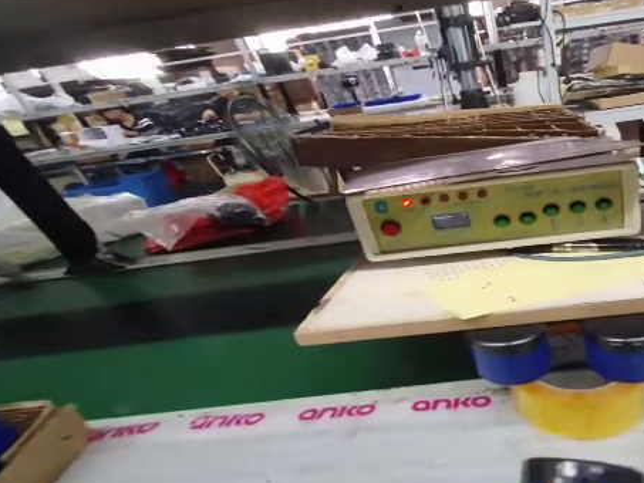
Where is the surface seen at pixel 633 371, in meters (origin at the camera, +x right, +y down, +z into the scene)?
(0.202, 0.119, 0.250)

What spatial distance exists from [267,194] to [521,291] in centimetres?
81.6

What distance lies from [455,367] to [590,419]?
0.437 ft

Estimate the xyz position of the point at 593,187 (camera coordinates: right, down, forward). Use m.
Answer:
(0.225, -0.062, 0.329)

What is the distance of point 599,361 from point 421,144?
466mm

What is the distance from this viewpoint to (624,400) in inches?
10.17

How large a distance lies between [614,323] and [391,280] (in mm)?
199

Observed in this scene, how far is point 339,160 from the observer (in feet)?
2.194

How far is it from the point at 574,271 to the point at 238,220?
0.737 m

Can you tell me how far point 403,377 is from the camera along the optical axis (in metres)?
0.409

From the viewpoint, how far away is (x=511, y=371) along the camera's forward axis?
29.6 centimetres

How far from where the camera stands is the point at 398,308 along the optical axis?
0.343 m

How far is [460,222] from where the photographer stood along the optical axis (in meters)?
0.389

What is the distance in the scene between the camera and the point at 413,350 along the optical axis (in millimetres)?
406

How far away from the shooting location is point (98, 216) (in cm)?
117.3

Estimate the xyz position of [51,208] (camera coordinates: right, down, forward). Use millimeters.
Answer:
(-423, -73, 951)

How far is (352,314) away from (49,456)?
27.9 cm

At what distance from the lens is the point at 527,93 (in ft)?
5.730
